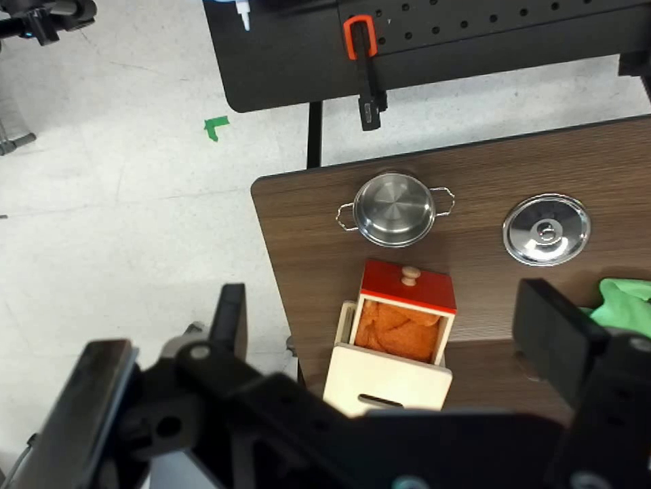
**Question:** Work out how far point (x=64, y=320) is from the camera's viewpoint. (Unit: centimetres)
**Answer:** Around 205.2 cm

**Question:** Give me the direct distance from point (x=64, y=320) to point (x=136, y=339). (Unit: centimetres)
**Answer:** Around 33.3 cm

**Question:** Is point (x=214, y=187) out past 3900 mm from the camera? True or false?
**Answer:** False

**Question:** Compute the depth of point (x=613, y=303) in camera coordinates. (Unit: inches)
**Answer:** Around 26.2 in

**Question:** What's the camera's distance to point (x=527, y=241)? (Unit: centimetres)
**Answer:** Around 65.4 cm

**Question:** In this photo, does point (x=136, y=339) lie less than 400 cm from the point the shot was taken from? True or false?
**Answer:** True

